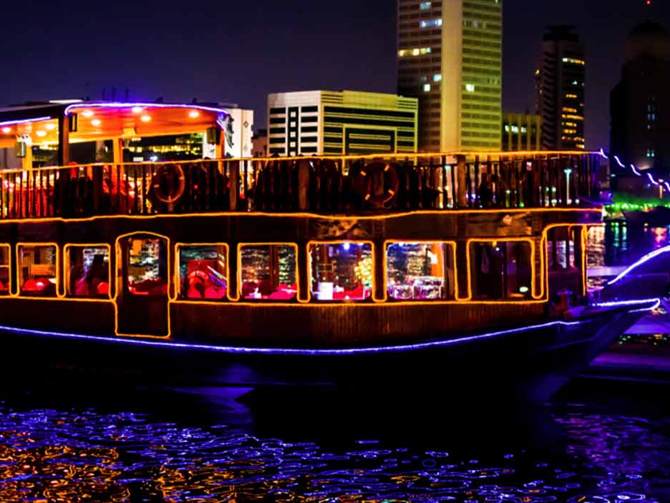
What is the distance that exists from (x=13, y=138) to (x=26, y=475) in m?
9.01

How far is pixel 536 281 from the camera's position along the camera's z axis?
16.4 m

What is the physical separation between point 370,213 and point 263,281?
2298 millimetres

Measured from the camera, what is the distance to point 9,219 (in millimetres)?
19277

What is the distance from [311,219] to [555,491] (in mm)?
5071

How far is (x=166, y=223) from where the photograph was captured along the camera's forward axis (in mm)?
17813

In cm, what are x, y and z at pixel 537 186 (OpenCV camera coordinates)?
(273, -88, 1631)

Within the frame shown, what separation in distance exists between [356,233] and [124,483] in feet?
15.4

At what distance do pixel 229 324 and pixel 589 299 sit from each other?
513cm

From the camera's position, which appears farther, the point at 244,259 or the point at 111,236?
the point at 244,259

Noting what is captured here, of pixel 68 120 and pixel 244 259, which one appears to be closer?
pixel 68 120

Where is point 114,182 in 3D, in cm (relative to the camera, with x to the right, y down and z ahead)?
(-344, -108, 1856)

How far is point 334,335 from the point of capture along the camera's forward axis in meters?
16.9

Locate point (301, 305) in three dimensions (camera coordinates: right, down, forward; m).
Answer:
(-0.48, 0.77, 16.94)

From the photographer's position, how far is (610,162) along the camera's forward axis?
58.8 ft

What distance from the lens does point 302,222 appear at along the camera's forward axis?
664 inches

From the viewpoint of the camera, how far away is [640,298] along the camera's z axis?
17.1 m

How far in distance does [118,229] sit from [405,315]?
15.6 ft

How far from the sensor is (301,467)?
15.2 m

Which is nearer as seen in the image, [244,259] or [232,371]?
[232,371]

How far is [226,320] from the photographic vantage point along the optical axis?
1749 cm
